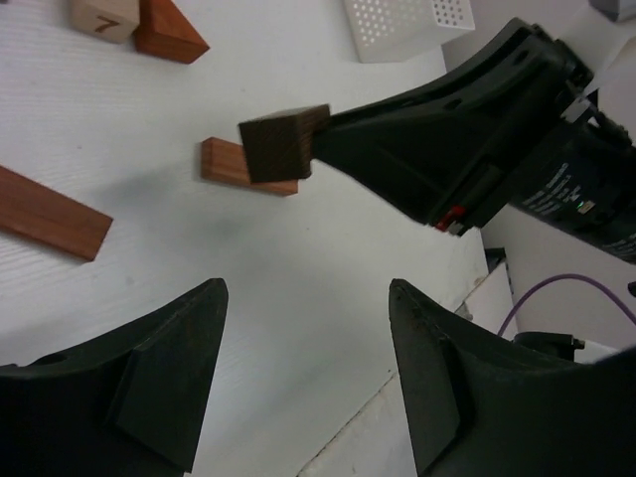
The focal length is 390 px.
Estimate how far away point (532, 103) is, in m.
0.161
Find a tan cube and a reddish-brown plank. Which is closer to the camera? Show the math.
Tan cube: pixel (111, 20), depth ≈ 23.1 cm
Reddish-brown plank: pixel (38, 214), depth ≈ 20.4 cm
Depths: 20.4 < 23.1
Answer: reddish-brown plank
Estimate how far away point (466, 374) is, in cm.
7.0
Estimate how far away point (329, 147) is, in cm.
20.6
